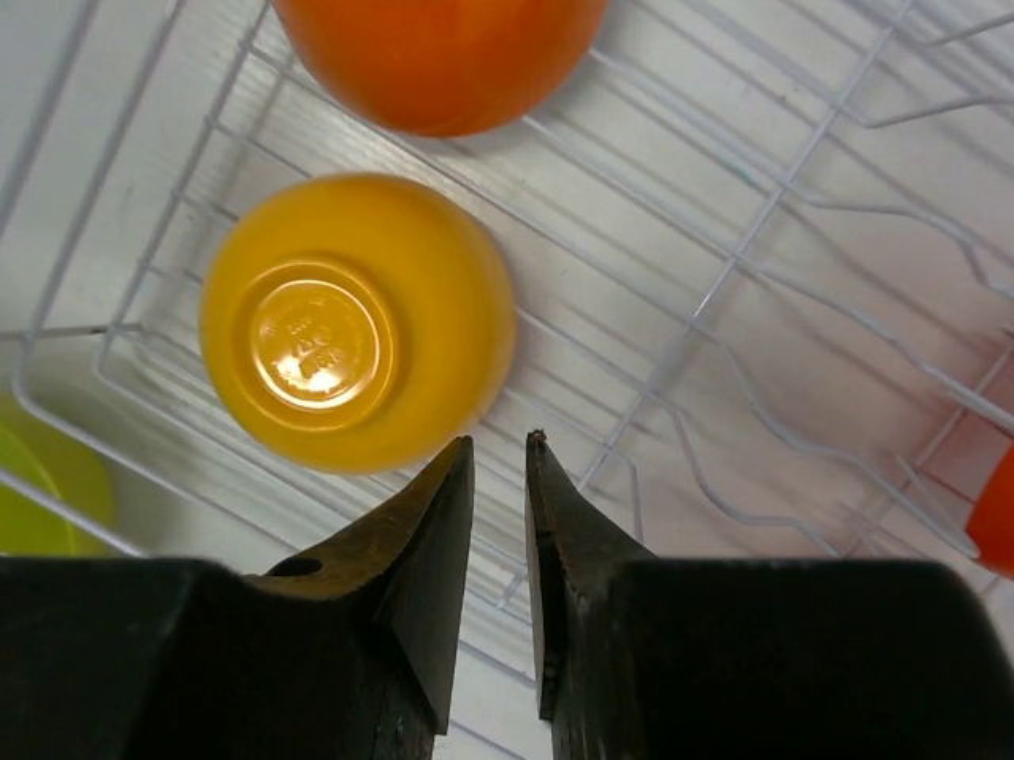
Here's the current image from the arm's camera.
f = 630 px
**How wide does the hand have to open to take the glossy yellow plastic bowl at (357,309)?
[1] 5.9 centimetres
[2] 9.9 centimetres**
[2] 9.9 centimetres

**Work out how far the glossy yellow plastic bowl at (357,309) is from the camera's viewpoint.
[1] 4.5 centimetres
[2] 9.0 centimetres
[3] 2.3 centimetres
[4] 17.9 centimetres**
[4] 17.9 centimetres

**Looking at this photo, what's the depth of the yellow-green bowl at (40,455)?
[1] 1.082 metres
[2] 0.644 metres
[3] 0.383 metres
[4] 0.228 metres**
[4] 0.228 metres

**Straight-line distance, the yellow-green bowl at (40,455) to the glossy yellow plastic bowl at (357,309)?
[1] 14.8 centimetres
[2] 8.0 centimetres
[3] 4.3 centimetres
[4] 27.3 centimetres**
[1] 14.8 centimetres

